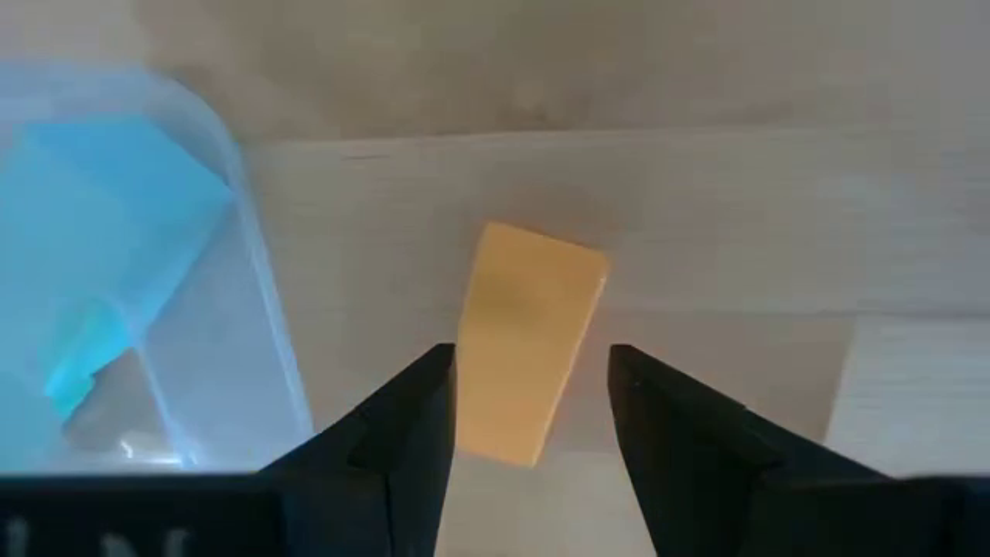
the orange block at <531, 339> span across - 2.9 centimetres
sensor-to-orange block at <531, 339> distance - 11.9 centimetres
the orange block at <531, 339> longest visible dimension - 5.9 centimetres
